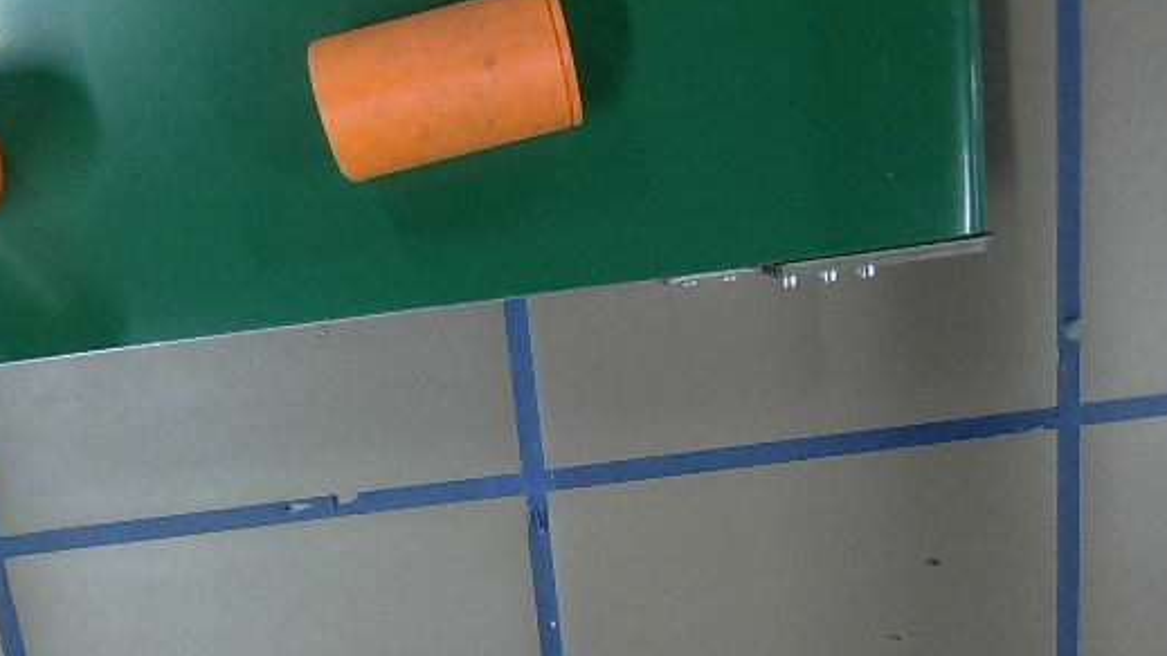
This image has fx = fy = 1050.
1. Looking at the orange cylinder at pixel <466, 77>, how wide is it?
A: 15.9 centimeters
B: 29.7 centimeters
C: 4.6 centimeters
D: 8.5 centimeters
C
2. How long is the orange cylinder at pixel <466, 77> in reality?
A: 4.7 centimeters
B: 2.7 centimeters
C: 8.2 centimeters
C
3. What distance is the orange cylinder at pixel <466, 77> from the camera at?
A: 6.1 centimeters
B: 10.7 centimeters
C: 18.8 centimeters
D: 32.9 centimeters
D
